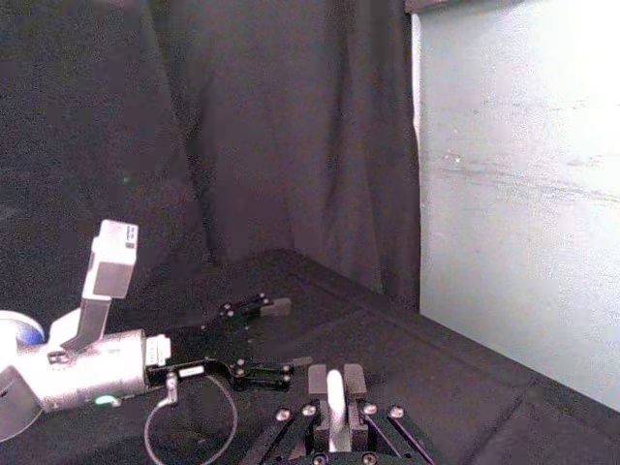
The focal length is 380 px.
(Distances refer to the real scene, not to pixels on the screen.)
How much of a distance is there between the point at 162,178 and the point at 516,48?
0.667m

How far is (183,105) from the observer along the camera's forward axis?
2.290 ft

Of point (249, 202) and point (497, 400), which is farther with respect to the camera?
point (249, 202)

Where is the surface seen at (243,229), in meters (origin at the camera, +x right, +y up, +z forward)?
(-0.145, 0.008, 0.842)

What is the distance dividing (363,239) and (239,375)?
0.619 m

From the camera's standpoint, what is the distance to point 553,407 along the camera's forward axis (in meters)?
0.401

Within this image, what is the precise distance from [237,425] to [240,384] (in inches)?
4.33

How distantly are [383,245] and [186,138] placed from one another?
0.503 m

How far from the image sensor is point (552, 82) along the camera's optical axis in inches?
24.18

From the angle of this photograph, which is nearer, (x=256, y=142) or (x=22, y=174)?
(x=22, y=174)

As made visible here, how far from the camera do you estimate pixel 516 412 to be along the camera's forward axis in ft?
1.320

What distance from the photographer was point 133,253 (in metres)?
0.258

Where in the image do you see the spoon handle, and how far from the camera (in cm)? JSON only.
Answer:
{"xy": [334, 402], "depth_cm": 13.7}

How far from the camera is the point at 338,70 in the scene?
0.778 meters

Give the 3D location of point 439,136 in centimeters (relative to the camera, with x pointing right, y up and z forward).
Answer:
(27.7, 20.6, 81.1)

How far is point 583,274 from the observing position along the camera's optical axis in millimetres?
655

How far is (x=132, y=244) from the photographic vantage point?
10.31 inches
